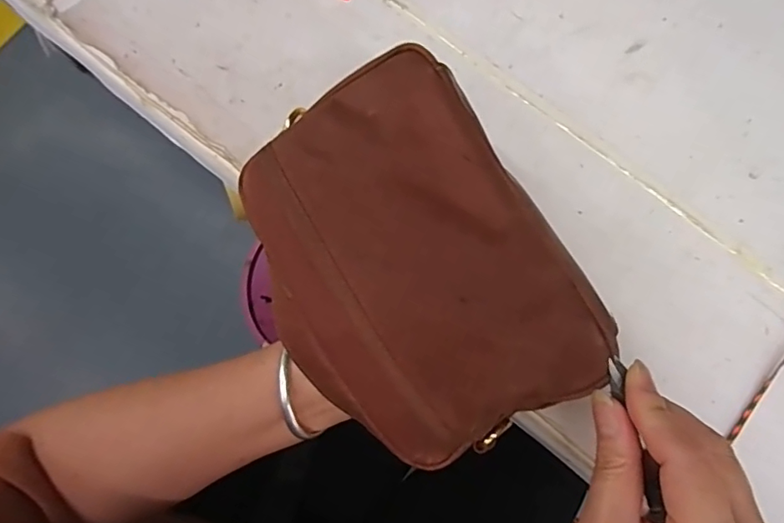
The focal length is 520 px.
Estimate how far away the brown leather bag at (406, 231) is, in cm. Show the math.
Edges: (329, 88), (543, 409)
Physical size ≈ 18.5 cm
Size in the image = √((543 - 329)² + (409 - 88)²) = 386 px
Depth = focal length · physical size / size in the image = 520 · 18.5 / 386 = 24.9 cm
